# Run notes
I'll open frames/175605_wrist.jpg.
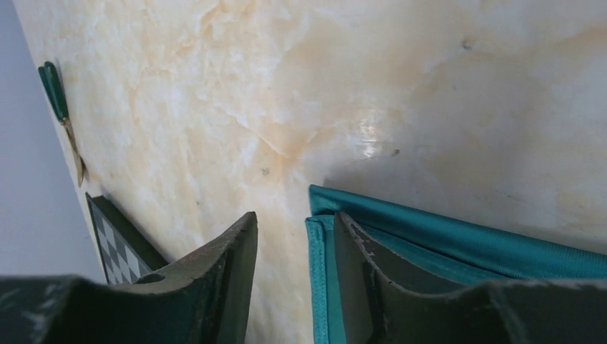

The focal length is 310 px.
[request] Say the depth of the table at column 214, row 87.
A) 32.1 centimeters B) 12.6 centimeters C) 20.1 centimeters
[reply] C
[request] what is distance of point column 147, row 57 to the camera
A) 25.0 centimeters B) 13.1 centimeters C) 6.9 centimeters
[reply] A
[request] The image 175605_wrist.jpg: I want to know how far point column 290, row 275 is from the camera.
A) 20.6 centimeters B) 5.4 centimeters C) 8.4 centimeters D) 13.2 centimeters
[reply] A
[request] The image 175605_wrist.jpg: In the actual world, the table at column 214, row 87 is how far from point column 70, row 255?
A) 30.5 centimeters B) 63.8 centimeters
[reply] B
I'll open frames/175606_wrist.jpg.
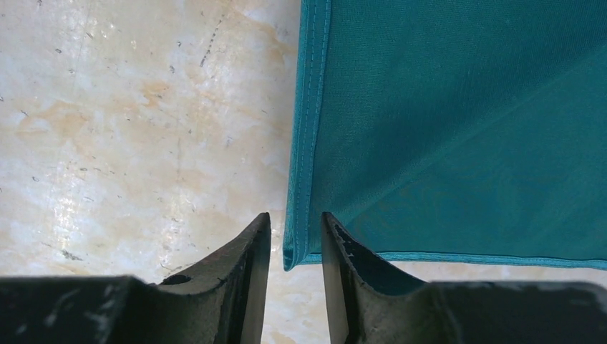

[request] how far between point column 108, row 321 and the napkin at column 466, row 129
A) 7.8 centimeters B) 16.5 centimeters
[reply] B
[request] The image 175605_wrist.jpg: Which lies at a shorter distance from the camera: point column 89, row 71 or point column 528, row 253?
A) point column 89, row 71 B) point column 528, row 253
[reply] B
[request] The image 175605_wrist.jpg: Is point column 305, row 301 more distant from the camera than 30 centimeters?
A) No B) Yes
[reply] A
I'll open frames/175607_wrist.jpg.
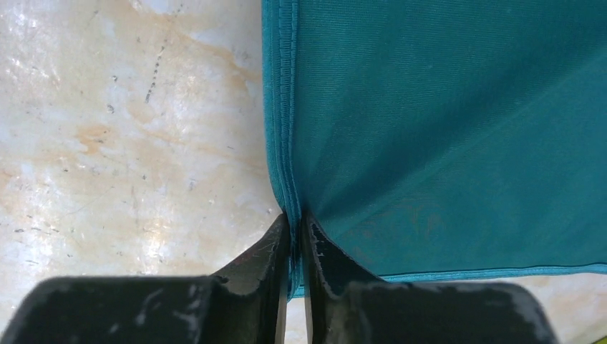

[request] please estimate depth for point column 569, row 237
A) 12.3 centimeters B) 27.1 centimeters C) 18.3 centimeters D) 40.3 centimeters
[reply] C
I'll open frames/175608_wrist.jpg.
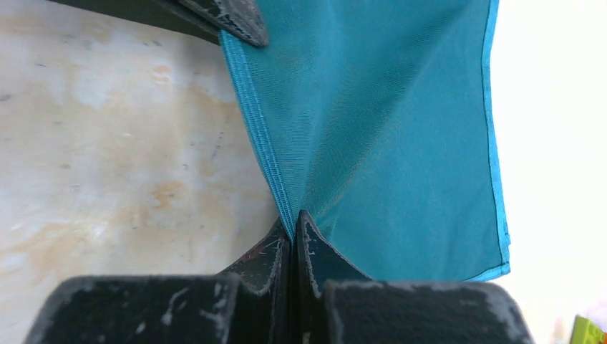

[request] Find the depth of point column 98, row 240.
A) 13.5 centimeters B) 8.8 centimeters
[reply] A
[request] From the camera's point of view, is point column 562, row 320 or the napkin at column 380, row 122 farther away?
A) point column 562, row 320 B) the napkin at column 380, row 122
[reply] A
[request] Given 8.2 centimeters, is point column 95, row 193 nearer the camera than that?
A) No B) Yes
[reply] A
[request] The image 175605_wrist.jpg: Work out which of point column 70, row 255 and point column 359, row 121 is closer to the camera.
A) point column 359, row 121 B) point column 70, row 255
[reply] A
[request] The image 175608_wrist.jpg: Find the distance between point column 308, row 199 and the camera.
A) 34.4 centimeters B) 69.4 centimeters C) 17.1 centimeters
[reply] C
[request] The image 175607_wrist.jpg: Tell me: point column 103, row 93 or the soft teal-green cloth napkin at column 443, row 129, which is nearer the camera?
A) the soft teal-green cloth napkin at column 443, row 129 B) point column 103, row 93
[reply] B
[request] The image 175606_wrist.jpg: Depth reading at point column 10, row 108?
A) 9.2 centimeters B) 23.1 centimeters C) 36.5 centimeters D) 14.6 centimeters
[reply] D
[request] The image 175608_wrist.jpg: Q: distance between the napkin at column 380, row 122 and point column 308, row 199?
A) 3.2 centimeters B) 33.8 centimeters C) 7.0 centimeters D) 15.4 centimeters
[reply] C
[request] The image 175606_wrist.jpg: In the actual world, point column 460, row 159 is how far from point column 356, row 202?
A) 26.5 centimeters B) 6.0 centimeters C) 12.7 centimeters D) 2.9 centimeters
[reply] B
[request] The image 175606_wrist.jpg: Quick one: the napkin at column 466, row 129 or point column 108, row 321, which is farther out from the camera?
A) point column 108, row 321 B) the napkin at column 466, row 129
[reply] B
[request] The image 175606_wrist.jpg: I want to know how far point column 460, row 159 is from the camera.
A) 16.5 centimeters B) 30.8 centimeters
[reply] A
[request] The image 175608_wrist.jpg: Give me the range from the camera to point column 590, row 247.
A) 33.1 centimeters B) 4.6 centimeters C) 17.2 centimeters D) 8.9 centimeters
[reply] A
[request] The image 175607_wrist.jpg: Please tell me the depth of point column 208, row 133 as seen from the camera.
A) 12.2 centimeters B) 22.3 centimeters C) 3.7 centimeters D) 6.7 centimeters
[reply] A
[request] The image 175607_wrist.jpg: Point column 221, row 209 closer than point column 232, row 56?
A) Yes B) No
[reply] B
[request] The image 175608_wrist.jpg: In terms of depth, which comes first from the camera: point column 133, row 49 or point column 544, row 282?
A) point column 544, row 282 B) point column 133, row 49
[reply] B
